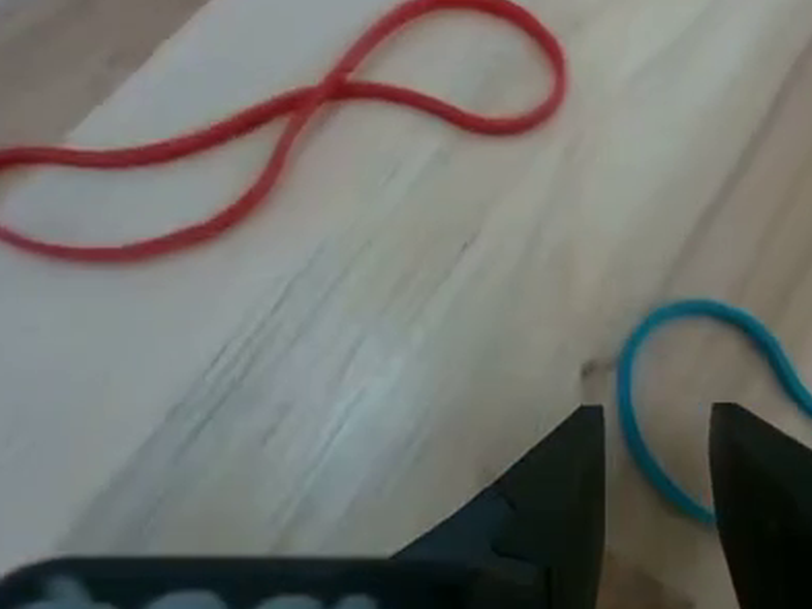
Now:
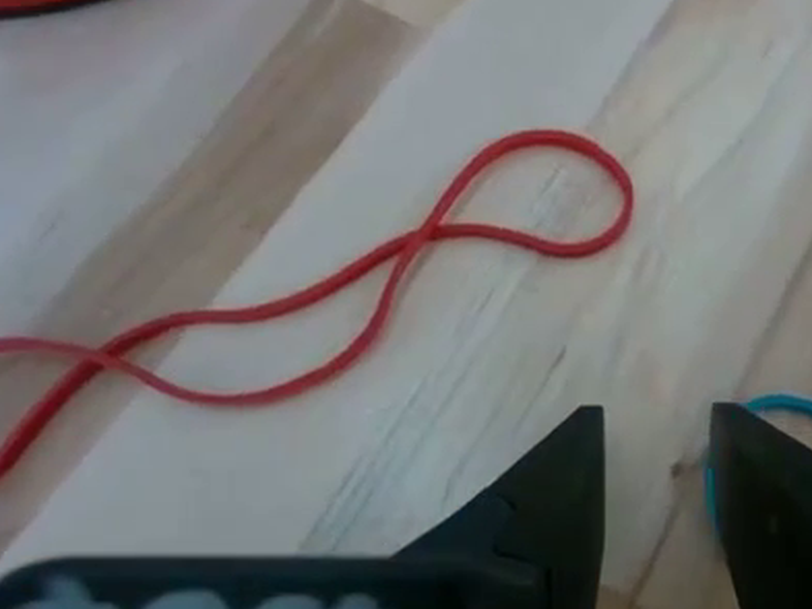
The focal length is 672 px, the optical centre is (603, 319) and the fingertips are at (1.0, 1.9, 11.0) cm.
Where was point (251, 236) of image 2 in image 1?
[115, 71]
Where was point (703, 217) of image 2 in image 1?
[640, 108]
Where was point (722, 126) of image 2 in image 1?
[669, 14]
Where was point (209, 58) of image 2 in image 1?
out of view
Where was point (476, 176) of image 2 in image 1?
[391, 32]
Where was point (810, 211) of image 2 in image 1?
[752, 115]
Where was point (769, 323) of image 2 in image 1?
[699, 224]
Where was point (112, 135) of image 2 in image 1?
out of view
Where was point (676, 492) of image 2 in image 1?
[586, 392]
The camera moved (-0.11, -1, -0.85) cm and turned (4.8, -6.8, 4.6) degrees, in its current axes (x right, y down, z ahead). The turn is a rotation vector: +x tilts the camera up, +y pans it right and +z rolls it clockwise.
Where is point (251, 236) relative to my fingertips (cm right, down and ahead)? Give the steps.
Match in image 1: (115, 71)
Lens distortion: small
Without the rotation = (115, 71) rotated by (-4.8, 6.8, -4.6) degrees = (223, 181)
Parallax in y = 181 - 236 = -55 px
Pixels from centre = 181 - 319 = -138 px
Depth = (focal length * move down - pixels from centre * move ahead) / parallax = (672 * (-1) - (-138) * (-0.85)) / (-55) = (-672 - 117.3) / (-55) = -789.3 / (-55) = 14.4 cm
Right of the camera = (x - centre x) * depth / focal length = (251 - 603) * 14.4 / 672 = -7.5 cm
Down from the camera = (y - centre y) * depth / focal length = (236 - 319) * 14.4 / 672 = -1.8 cm
From the fingertips = (right, down, depth) - fingertips = (-7.5, -1.8, 14.4) - (1.0, 1.9, 11.0) = (-8.5, -3.7, 3.4) cm
Would closing now pinch that exact spot? no
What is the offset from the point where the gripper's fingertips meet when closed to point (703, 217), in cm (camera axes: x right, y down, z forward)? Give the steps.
Match in image 1: (640, 108)
Lens distortion: small
Without the rotation = (640, 108) rotated by (-4.8, 6.8, -4.6) degrees = (704, 161)
Parallax in y = 161 - 217 = -56 px
Pixels from centre = 161 - 319 = -158 px
Depth = (focal length * move down - pixels from centre * move ahead) / parallax = (672 * (-1) - (-158) * (-0.85)) / (-56) = (-672 - 134.3) / (-56) = -806.3 / (-56) = 14.4 cm
Right of the camera = (x - centre x) * depth / focal length = (703 - 603) * 14.4 / 672 = 2.1 cm
Down from the camera = (y - centre y) * depth / focal length = (217 - 319) * 14.4 / 672 = -2.2 cm
From the fingertips = (right, down, depth) - fingertips = (2.1, -2.2, 14.4) - (1.0, 1.9, 11.0) = (1.1, -4.1, 3.4) cm
Would closing now pinch that exact spot? no
